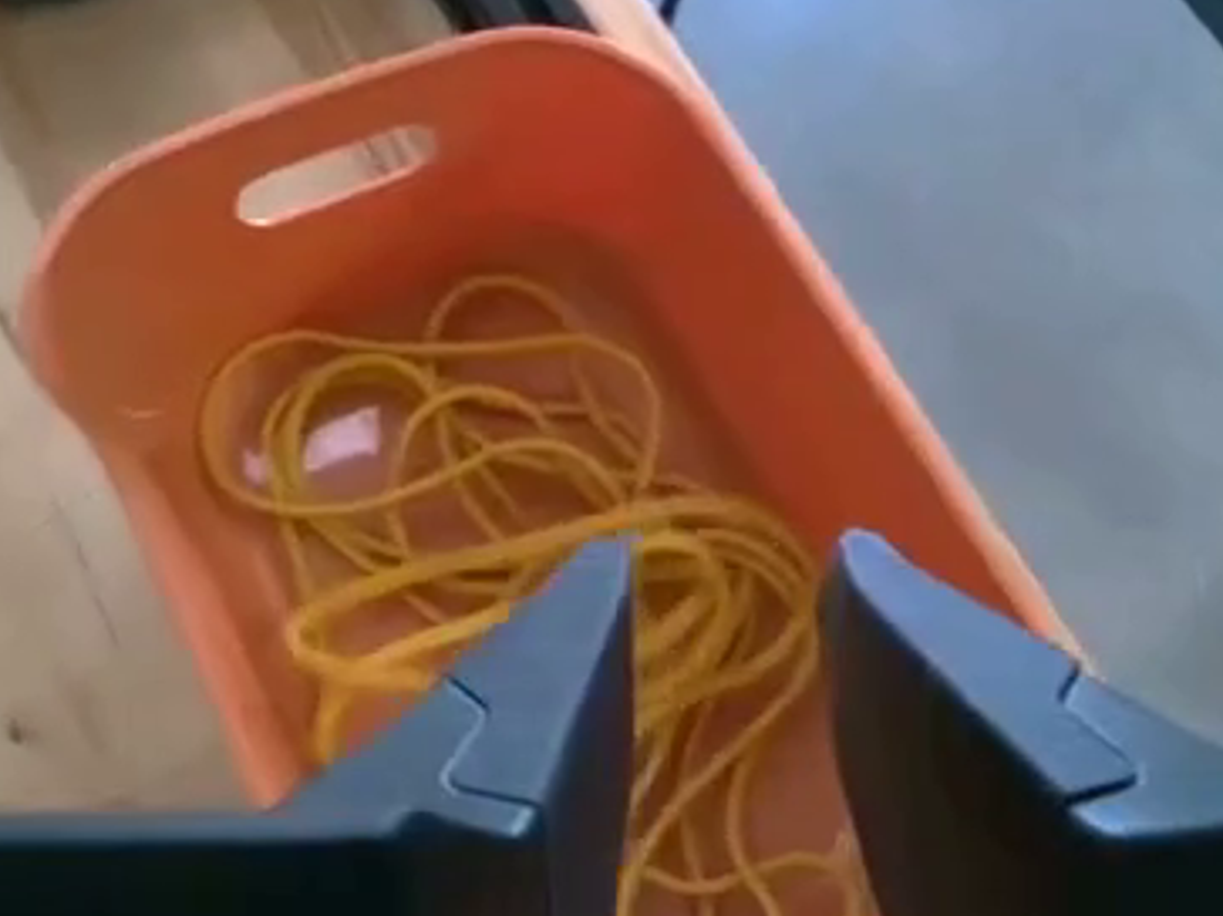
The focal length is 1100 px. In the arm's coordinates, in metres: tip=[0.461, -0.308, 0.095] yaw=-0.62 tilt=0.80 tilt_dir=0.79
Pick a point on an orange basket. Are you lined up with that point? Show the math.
Orange basket: at (520, 126)
Where the gripper would land, going straight down: (611, 718)
Gap right in the picture ≈ -0.024 m
Gap up in the picture ≈ 0.090 m
Picture right, in the arm's axes = (cos(yaw), sin(yaw)) = (cos(-0.62), sin(-0.62)) = (0.814, -0.581)
Picture up, in the arm's axes = (-sin(yaw), cos(yaw)) = (0.581, 0.814)
Move = gap right · picture right + gap up · picture up = -0.024 · (0.814, -0.581) + 0.090 · (0.581, 0.814) = (0.033, 0.087) m
Goal = tip + move = (0.461, -0.308) + (0.033, 0.087) = (0.494, -0.221) m
Length of the move = √(0.033² + 0.087²) = 0.093 m
Lined up (within 0.02 m)? 0.093 ≥ 0.02, so no
